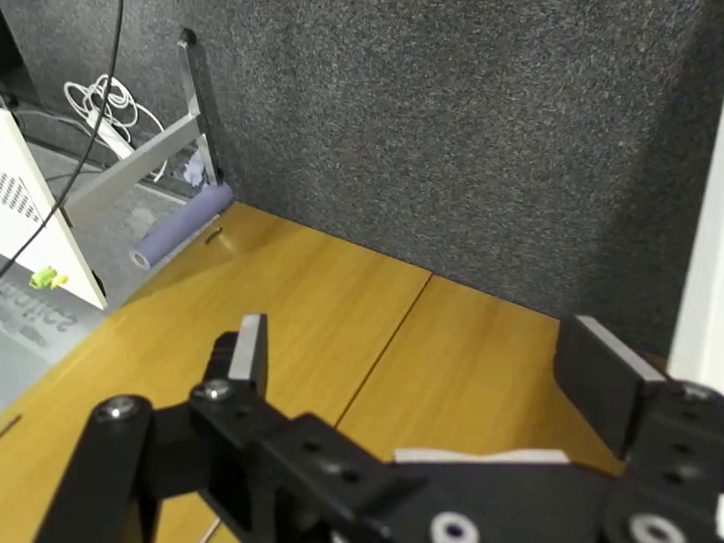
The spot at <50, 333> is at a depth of 1.9 metres.
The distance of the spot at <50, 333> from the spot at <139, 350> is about 0.5 metres.
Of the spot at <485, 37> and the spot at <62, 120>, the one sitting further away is the spot at <62, 120>.
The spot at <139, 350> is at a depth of 1.7 metres.
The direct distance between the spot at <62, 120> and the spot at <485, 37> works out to 2.1 metres.
